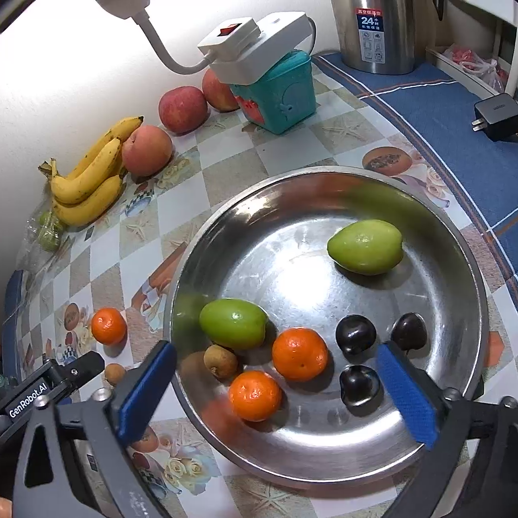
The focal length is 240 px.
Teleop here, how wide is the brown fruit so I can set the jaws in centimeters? 2.7 centimeters
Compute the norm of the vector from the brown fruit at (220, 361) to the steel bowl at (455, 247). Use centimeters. 18.7 centimeters
